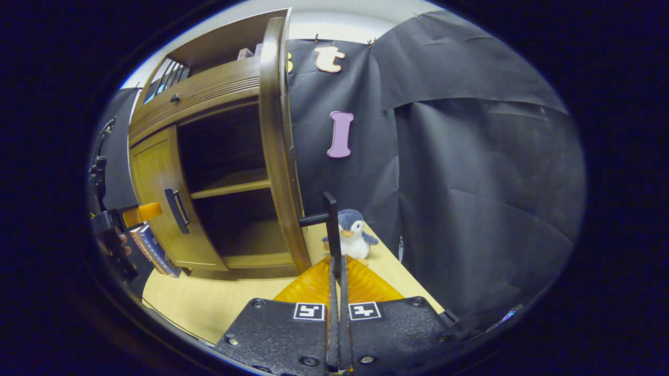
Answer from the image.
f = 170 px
Between the point at (461, 152) and the point at (360, 118), the nearer to the camera turns out to be the point at (461, 152).
From where the picture was taken, the point at (453, 103) is about 16.6 in away.
The distance from the camera to the point at (343, 101) comes out to 35.6 in.
Seen from the camera, the point at (362, 109) lies at a depth of 37.4 in.
The point at (403, 181) sits 38.0 in from the camera.
The real-world distance between the point at (453, 103) and the point at (403, 181) is approximately 24.5 in.
The point at (375, 147) has a depth from the camera of 40.3 in.
